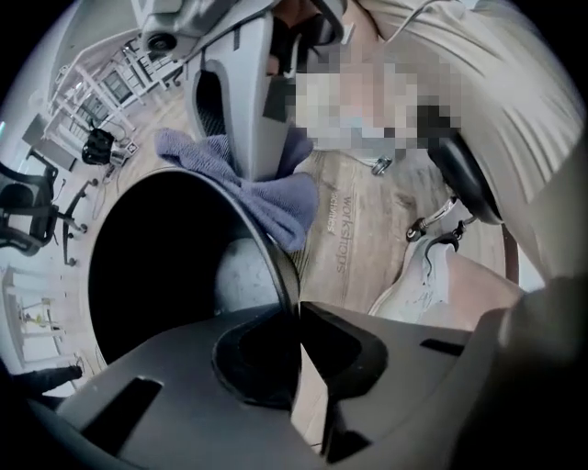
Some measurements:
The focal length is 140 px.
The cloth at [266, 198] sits 8.5 centimetres from the camera.
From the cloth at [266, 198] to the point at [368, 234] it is 30.8 centimetres.
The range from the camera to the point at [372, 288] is 29.0 centimetres.
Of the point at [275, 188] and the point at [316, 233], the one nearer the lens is the point at [275, 188].
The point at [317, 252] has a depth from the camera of 31.2 centimetres.
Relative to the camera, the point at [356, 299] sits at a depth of 28.5 centimetres.
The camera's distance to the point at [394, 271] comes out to 29.8 centimetres.
